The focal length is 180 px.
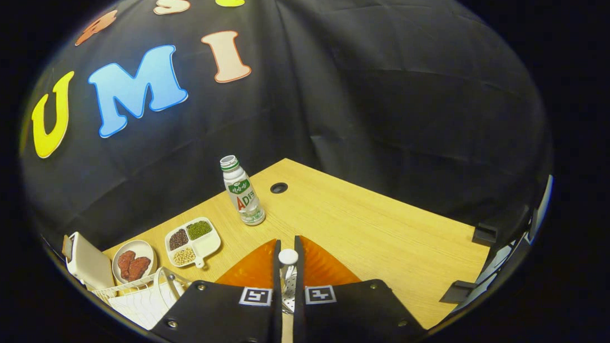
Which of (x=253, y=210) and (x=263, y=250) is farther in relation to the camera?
(x=253, y=210)

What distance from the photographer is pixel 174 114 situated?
50.2 centimetres

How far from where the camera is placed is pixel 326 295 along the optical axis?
2.50 inches

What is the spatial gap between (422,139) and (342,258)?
58.8 centimetres

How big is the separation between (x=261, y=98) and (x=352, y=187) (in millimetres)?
587

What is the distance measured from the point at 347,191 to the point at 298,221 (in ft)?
0.557

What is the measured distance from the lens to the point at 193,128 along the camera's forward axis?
570mm

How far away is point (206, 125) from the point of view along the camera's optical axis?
60.6 cm

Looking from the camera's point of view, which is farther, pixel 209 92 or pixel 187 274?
pixel 209 92

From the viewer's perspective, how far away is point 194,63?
1.603ft

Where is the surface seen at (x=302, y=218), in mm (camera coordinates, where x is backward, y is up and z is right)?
(-422, -129, -4)

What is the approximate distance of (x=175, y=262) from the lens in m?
0.290

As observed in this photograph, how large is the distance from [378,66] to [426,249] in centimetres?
70.4

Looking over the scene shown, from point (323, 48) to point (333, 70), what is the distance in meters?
0.137

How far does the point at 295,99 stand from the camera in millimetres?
837

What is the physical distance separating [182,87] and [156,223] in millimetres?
608

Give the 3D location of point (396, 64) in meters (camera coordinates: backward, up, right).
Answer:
(-0.507, 0.458, 0.357)

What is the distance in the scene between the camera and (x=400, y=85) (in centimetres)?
54.7

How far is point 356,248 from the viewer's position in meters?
0.320

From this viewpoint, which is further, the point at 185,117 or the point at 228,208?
the point at 185,117

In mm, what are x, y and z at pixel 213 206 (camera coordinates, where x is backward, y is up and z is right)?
(-497, -125, -276)

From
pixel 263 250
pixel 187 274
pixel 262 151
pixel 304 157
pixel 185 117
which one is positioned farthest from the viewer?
pixel 304 157

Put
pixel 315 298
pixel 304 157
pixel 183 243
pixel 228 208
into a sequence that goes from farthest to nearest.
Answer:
1. pixel 304 157
2. pixel 228 208
3. pixel 183 243
4. pixel 315 298
